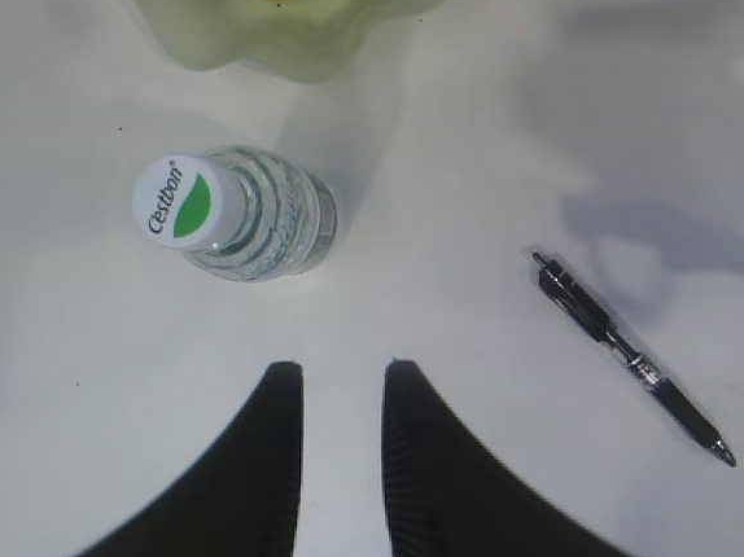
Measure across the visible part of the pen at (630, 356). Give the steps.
Actual size ≈ 14.1 cm
Endpoints: (539, 266), (736, 462)
Size in the image = sqrt((736 - 539)^2 + (462 - 266)^2) = 278 px
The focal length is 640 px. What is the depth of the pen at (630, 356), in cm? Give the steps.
Distance = focal length * actual size / size in the image = 640 * 14.1 / 278 = 32.5 cm
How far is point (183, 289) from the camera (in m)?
0.394
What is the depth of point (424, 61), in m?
0.368
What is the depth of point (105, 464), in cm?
40.2
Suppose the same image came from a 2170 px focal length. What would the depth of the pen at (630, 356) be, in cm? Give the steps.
Distance = focal length * actual size / size in the image = 2170 * 14.1 / 278 = 110.1 cm
